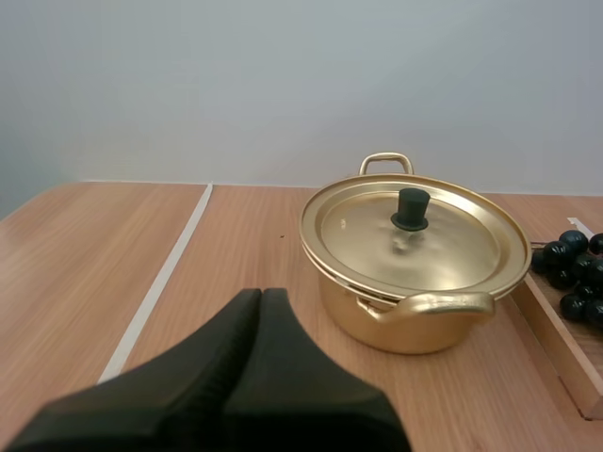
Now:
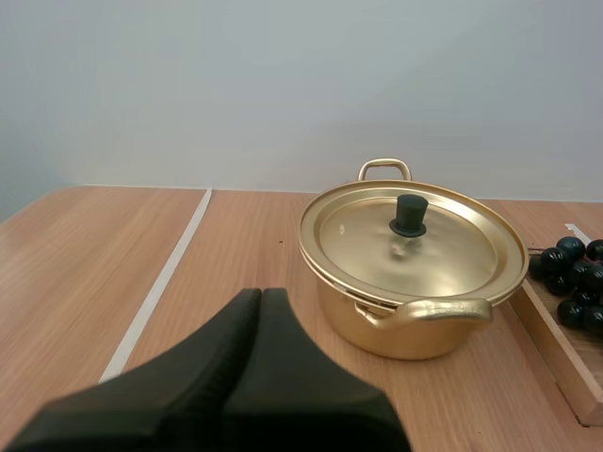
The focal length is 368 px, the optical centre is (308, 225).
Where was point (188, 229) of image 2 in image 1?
[189, 224]
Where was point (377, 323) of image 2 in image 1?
[379, 317]
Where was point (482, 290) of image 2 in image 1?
[485, 284]
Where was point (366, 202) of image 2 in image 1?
[368, 197]
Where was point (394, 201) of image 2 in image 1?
[395, 195]
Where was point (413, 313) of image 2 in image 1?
[415, 306]
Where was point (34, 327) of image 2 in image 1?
[36, 322]
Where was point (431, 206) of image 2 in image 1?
[432, 200]
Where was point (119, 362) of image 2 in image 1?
[119, 359]
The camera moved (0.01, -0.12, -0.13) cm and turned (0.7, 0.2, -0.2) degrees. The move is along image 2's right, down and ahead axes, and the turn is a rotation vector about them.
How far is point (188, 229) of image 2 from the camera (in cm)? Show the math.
Same point in image 1: (189, 224)
Lens distortion: small
Corrected for the turn = (189, 224) rotated by (-0.7, -0.2, 0.2) degrees = (188, 228)
Parallax in y = 228 - 229 = -1 px, too small to triangulate
Depth ≈ 42.3 cm
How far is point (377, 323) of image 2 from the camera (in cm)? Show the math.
Same point in image 1: (379, 317)
Lens distortion: small
Corrected for the turn = (379, 317) rotated by (-0.7, -0.2, 0.2) degrees = (378, 322)
Parallax in x = 378 - 377 = 1 px, too small to triangulate
Depth ≈ 22.7 cm
